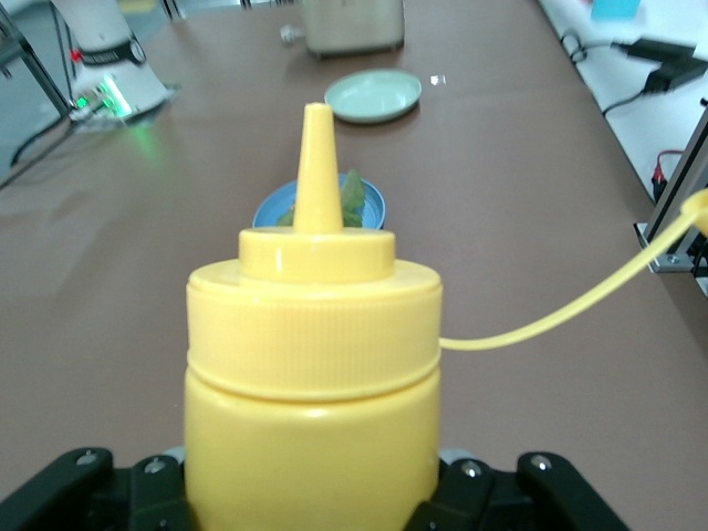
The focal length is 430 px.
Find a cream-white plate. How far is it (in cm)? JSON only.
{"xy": [370, 96], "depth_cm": 89.1}
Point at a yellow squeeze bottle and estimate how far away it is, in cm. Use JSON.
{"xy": [313, 387], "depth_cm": 7.9}
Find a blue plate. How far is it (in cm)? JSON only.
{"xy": [281, 199], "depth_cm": 68.2}
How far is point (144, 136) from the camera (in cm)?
92.5
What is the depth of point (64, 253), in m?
0.685
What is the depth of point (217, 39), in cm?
130.3
